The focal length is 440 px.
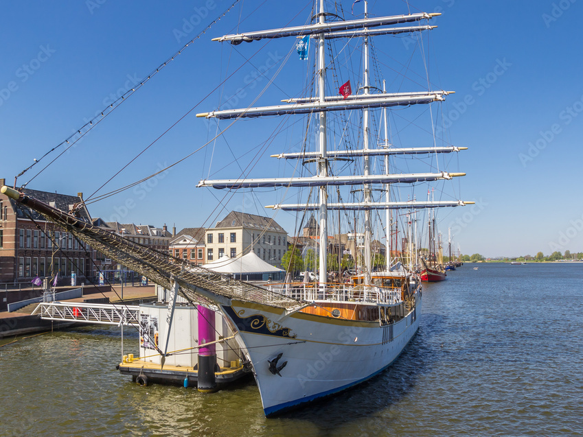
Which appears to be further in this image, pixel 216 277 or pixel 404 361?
pixel 404 361

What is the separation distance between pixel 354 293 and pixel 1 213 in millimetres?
39658

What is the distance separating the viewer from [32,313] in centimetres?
2969

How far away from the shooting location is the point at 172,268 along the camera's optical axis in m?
11.7

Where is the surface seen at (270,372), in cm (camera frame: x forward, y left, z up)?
(1354, 66, -473)

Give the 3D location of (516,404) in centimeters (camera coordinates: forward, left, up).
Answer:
(1624, -815, -676)

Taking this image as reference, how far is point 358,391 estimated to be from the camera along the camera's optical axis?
17.1 meters

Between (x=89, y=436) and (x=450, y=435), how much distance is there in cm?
1085

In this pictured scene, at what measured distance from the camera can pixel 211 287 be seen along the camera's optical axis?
1222 centimetres

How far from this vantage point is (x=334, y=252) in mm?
25725

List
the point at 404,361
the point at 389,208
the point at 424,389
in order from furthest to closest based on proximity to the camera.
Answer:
1. the point at 389,208
2. the point at 404,361
3. the point at 424,389

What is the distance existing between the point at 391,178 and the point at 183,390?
1532cm

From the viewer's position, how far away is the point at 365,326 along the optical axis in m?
16.3

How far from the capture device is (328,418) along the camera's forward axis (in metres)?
14.2

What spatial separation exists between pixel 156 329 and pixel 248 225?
1866 inches

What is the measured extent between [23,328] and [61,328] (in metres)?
2.66

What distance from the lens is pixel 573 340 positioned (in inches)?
1073

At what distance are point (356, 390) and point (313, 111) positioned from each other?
1239 centimetres

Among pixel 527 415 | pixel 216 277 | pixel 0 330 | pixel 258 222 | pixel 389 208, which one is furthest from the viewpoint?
pixel 258 222

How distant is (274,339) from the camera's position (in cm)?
1346

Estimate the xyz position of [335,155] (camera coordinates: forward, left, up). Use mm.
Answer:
(26400, -2608, 3760)

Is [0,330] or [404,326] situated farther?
[0,330]

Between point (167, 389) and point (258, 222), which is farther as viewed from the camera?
point (258, 222)
